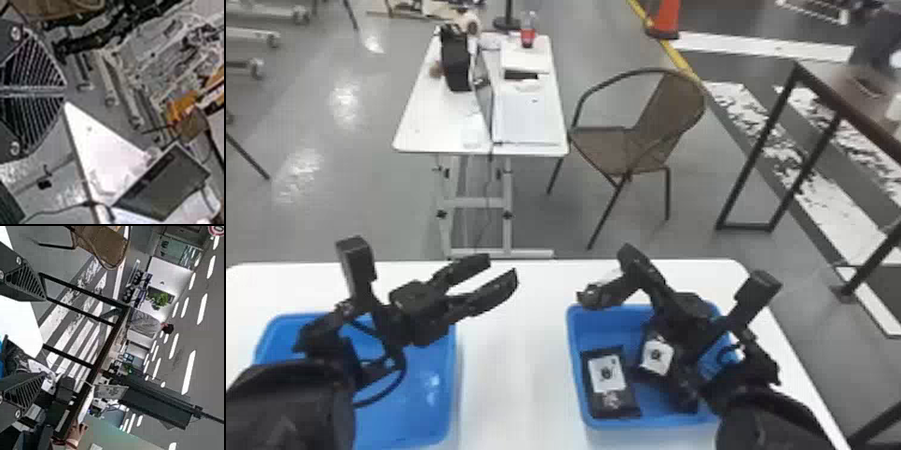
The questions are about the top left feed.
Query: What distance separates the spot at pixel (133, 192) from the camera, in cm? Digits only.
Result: 109.8
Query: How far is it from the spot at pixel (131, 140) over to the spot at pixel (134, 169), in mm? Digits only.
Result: 2823
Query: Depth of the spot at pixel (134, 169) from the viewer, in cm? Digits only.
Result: 145.4
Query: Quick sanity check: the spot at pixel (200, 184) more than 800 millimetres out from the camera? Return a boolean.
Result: true
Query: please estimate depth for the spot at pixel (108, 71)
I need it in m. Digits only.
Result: 4.632
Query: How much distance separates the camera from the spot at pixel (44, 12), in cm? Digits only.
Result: 214.1
